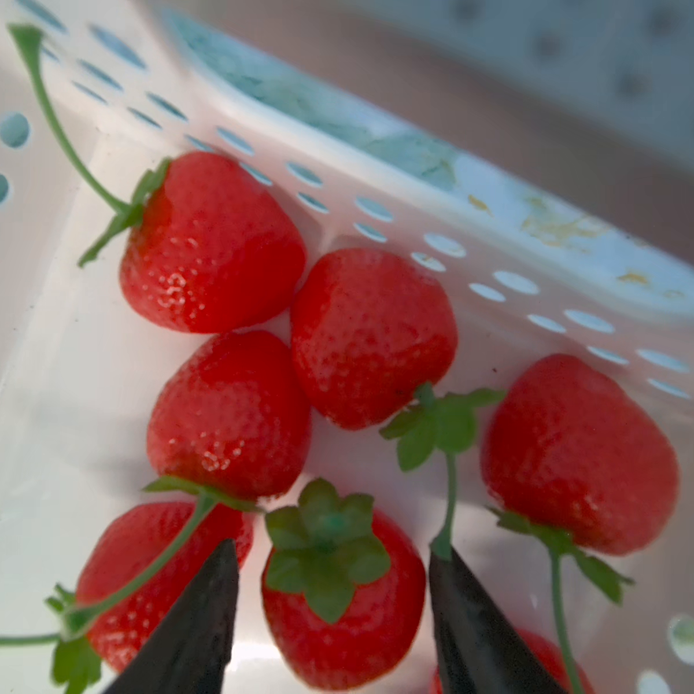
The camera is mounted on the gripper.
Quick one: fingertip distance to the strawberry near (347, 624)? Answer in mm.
16mm
